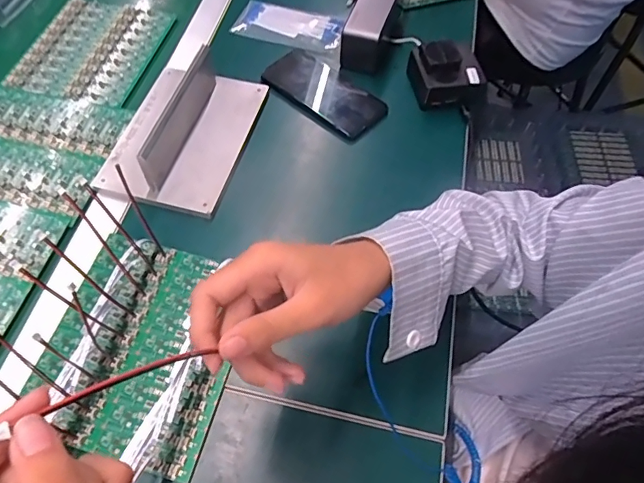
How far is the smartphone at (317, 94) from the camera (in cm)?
56.6
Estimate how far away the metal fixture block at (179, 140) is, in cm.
52.4
